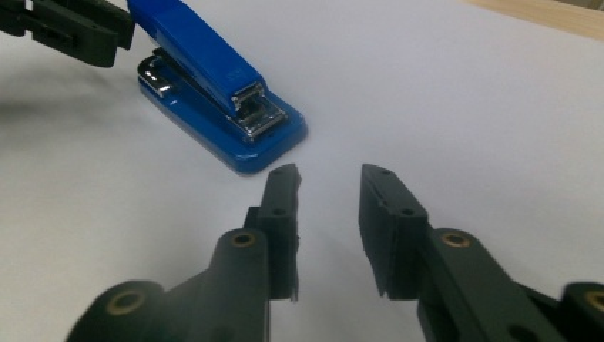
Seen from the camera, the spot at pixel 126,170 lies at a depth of 174 millimetres.
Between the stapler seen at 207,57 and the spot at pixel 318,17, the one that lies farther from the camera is the spot at pixel 318,17.
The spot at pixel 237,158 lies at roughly 160 millimetres from the camera.
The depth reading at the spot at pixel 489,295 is 51 millimetres.
